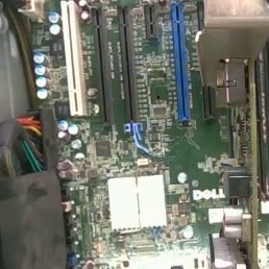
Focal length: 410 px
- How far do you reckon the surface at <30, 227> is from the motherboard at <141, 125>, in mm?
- 117 mm
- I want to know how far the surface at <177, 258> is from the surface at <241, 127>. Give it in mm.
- 120 mm
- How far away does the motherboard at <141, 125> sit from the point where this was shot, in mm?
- 334 mm
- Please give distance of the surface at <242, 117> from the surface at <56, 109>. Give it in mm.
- 146 mm
